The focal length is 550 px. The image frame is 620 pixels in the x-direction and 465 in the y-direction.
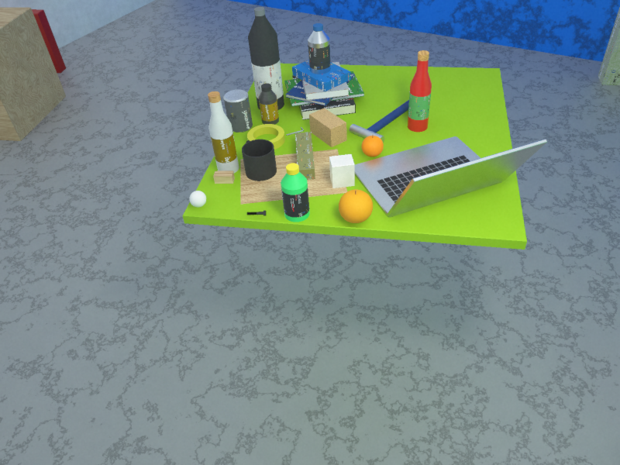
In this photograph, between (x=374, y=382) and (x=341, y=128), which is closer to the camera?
(x=341, y=128)

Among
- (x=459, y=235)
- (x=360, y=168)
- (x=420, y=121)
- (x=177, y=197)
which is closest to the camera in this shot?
(x=459, y=235)

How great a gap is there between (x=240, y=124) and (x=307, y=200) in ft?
1.492

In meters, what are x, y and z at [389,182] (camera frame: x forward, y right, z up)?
(1.430, 0.207, 0.130)

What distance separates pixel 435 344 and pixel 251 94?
1159mm

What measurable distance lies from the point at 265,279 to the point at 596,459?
4.596 feet

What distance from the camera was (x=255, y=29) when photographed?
62.98 inches

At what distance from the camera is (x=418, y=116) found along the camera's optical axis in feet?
5.207

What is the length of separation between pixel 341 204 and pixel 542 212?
1.692m

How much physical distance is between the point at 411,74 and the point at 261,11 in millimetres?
589

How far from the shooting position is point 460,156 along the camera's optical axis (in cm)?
149.4

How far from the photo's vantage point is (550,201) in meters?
2.693

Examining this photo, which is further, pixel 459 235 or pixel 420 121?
pixel 420 121

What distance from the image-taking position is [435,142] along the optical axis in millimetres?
1556

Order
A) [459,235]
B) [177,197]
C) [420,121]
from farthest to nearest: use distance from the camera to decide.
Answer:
[177,197]
[420,121]
[459,235]

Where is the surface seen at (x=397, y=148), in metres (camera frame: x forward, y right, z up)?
(1.566, 0.249, 0.240)

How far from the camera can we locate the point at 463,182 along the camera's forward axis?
129.0 cm

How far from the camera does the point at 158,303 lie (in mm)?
2360

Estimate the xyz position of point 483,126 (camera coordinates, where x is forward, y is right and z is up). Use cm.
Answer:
(162.1, 51.5, 31.3)

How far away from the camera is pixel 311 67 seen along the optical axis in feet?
5.622

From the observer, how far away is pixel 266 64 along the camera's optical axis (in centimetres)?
165.2

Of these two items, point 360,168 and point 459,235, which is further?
point 360,168

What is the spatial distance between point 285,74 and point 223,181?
640 millimetres
